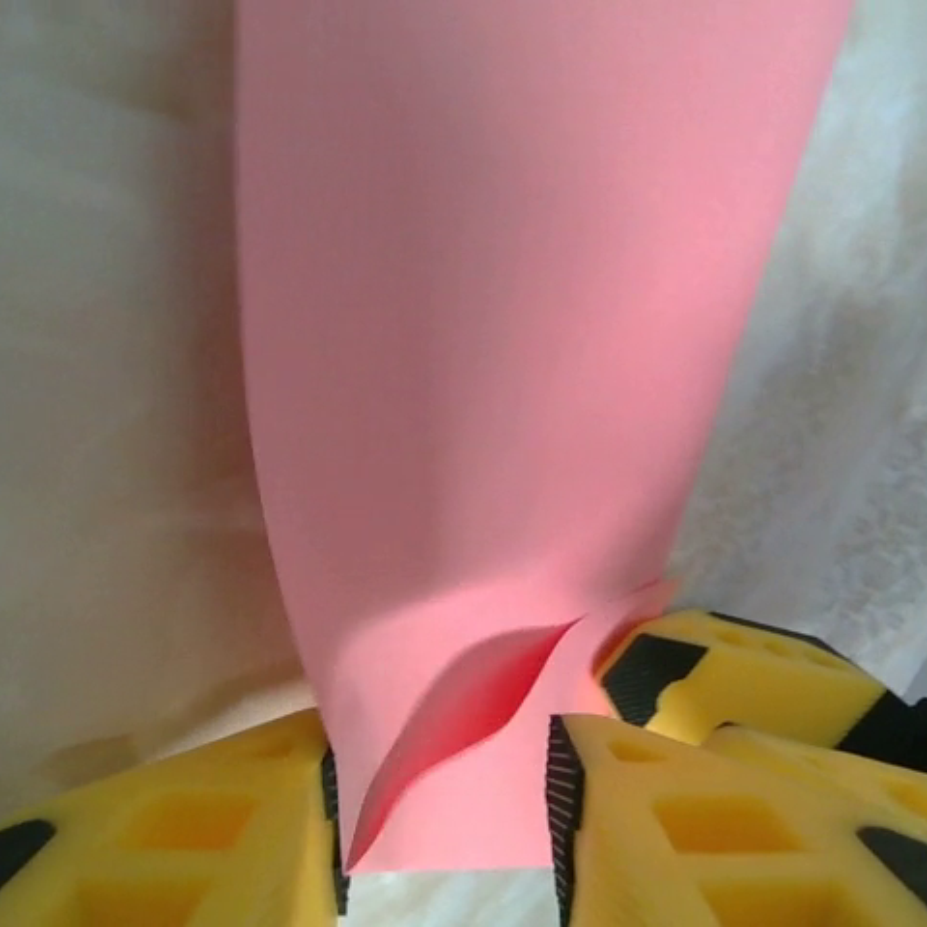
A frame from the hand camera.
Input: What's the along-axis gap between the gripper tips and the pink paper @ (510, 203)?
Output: It's 2.1 cm.
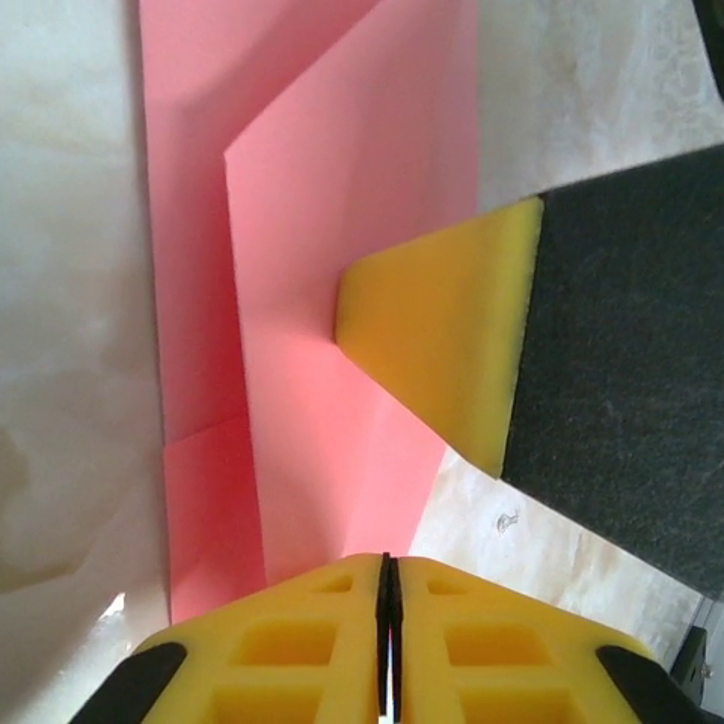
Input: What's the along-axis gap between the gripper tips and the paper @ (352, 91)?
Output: It's 6.5 cm.
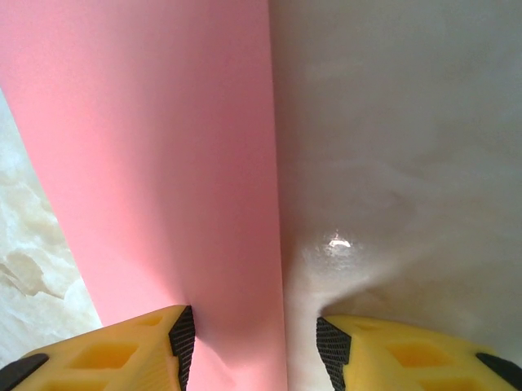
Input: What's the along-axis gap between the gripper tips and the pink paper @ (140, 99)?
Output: It's 0.5 cm.
